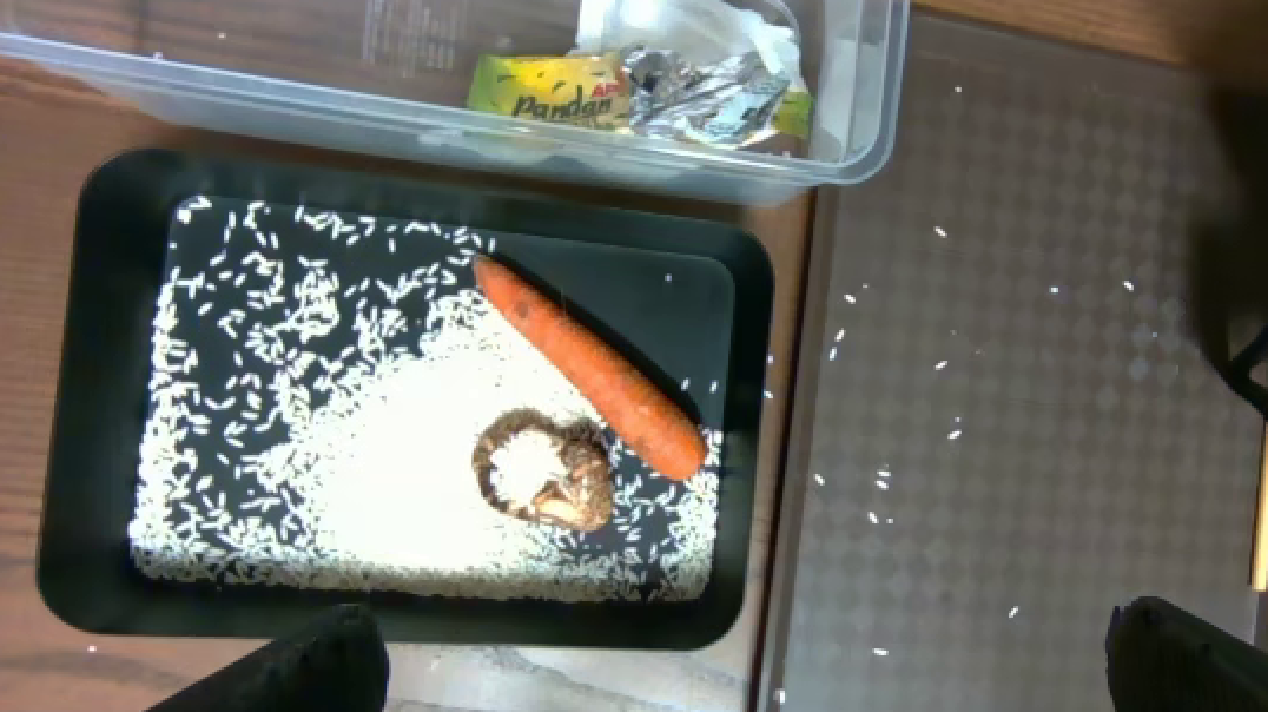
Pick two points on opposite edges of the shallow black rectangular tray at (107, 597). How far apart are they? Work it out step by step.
True size ≈ 28.9 cm
Edge pixels: (60, 383), (755, 460)
Size in the image = √((755 − 60)² + (460 − 383)²) = 699 px
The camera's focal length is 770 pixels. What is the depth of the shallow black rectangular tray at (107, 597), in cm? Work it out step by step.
Distance = focal length × true size / size in the image = 770 × 28.9 / 699 = 31.8 cm
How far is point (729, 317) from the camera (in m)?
0.37
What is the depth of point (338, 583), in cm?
33.8
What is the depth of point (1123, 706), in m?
0.09
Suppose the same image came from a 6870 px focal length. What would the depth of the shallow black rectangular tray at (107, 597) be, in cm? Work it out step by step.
Distance = focal length × true size / size in the image = 6870 × 28.9 / 699 = 284.0 cm
